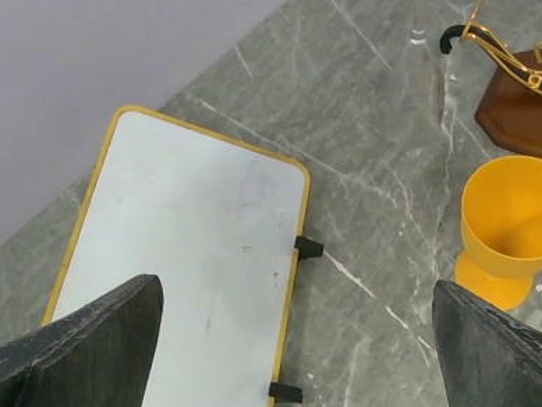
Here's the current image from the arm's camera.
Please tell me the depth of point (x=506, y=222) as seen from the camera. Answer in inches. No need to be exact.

18

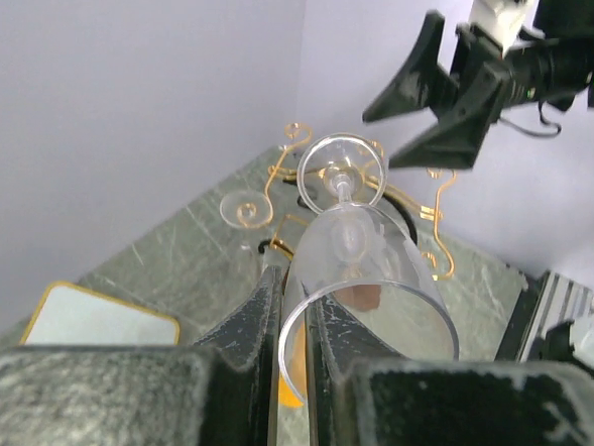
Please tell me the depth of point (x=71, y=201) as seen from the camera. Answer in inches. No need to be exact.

26

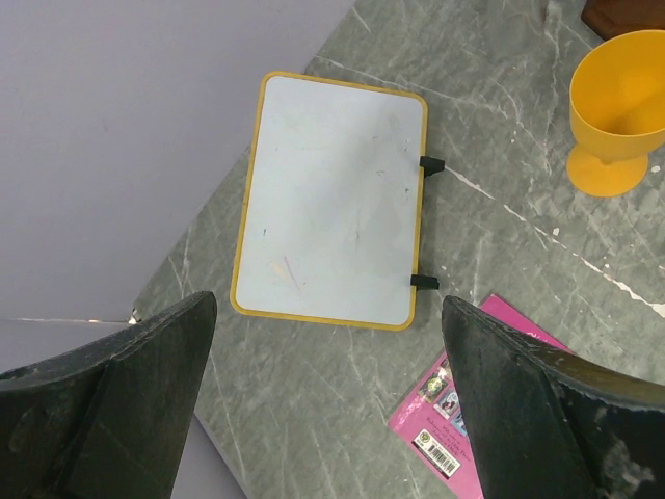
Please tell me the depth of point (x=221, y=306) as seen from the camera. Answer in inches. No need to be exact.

25

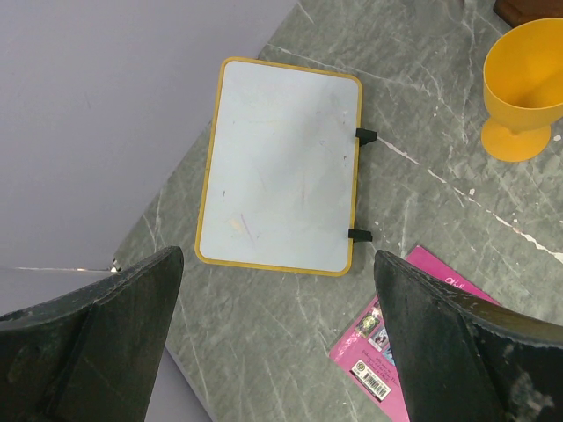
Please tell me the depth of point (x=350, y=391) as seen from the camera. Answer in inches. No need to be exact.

18

